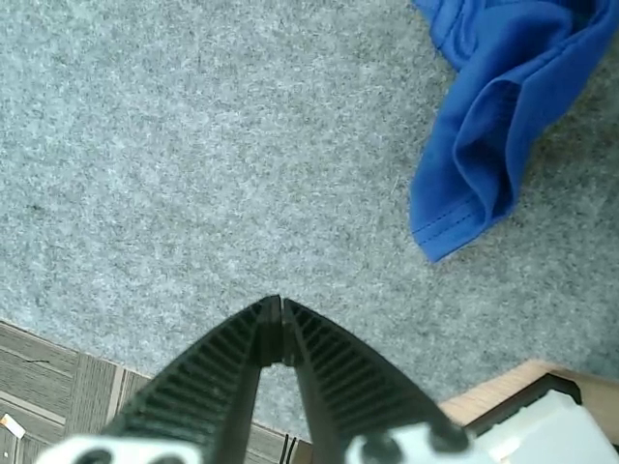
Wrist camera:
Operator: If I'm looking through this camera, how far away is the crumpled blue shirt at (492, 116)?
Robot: 159 millimeters.
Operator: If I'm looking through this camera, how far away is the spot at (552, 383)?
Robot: 209 millimeters.
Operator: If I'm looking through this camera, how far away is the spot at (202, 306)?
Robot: 237 millimeters.
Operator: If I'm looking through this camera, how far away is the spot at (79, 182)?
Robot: 235 millimeters.
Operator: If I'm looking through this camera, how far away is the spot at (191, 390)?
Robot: 94 millimeters.
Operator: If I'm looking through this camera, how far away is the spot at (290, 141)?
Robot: 207 millimeters.
